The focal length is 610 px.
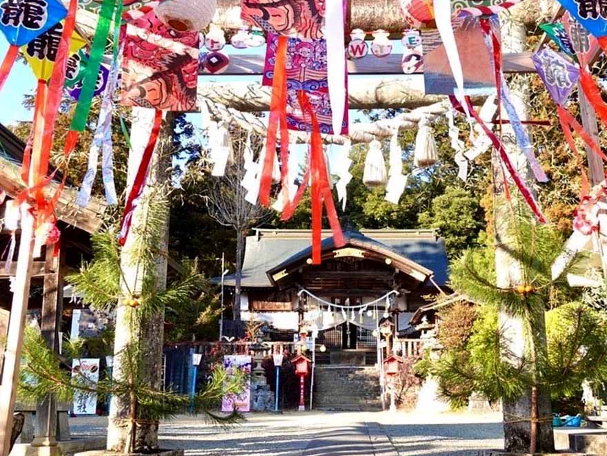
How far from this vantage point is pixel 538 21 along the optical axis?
5.02 meters

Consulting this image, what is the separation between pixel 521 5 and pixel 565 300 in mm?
8184

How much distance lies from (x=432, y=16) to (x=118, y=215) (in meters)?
4.93

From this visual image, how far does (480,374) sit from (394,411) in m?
12.4

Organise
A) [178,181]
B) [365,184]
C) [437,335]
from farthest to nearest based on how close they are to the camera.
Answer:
[437,335] → [178,181] → [365,184]

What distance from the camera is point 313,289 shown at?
21659 millimetres

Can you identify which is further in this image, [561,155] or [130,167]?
[561,155]

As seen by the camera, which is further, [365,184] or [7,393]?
[365,184]

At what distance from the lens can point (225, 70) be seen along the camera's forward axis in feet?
14.1

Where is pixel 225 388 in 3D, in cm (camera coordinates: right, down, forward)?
(-54, 112, 431)

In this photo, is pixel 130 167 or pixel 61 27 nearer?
pixel 61 27

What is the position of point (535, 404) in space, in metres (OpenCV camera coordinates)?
(1.58, 1.20, 4.10)

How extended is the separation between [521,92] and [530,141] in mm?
909

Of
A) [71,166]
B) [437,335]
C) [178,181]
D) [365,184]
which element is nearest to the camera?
[365,184]

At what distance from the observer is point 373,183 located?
217 inches

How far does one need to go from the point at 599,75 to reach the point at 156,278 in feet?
40.8

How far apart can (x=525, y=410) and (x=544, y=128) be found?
10.6m

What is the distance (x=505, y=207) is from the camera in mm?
4621

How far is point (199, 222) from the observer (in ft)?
85.9

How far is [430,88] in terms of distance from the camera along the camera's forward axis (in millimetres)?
3404

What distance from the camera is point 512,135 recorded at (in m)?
4.99

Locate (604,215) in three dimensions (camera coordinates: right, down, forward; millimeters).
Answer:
(1579, -63, 3146)

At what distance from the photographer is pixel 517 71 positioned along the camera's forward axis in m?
4.38
